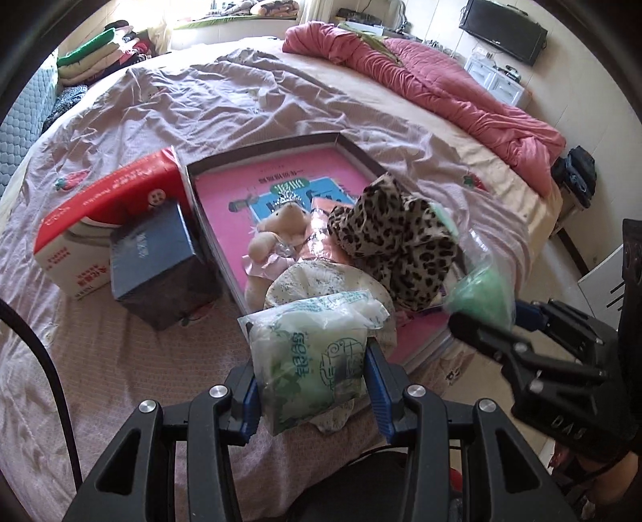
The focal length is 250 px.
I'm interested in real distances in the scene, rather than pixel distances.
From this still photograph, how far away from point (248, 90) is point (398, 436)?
0.652 m

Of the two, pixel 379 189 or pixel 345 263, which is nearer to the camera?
pixel 379 189

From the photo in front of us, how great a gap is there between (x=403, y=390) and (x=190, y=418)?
7.3 centimetres

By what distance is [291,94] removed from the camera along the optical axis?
44.5cm

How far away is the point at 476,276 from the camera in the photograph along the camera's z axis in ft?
0.413

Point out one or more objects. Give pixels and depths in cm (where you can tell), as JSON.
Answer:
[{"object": "red-and-white carton", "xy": [104, 225]}, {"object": "dark box", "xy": [157, 261], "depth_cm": 14.8}, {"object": "shallow box", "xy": [281, 145], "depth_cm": 29.2}, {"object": "leopard-print cloth", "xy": [397, 241], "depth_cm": 15.3}, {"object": "small plush toy", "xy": [277, 237]}]

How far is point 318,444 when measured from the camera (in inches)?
6.50

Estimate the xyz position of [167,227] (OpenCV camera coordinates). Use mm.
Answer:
(-118, -42, 163)

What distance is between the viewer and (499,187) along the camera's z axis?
41.8 cm

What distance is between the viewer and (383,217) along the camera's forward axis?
14.7cm

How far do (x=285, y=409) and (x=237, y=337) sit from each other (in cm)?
11.6

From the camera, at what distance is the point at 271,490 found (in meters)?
0.145

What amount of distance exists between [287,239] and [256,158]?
6.67 inches

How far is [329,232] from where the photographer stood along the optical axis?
0.176m

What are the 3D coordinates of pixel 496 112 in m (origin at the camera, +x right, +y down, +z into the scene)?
(0.645, -0.610, 0.552)

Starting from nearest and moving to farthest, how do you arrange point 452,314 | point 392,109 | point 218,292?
point 452,314 → point 218,292 → point 392,109

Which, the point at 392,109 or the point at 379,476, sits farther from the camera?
the point at 392,109

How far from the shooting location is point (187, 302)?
0.185m
